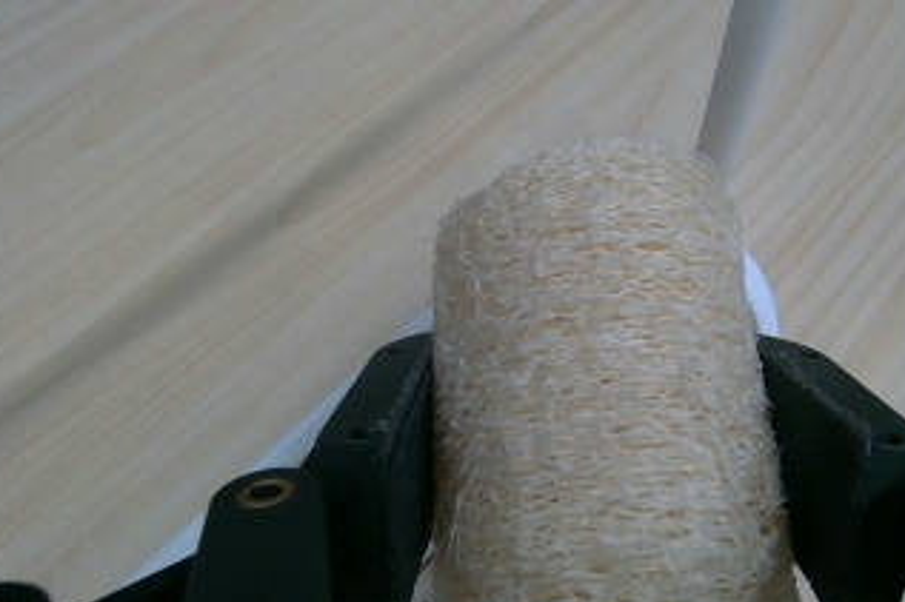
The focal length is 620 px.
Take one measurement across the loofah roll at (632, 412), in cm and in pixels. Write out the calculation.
Real span: about 3.8 cm
Endpoints: (438, 412), (763, 412)
Apparent span = 763 - 438 = 325 px
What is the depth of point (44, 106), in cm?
18.2
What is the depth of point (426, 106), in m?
0.179
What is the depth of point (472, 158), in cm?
17.1
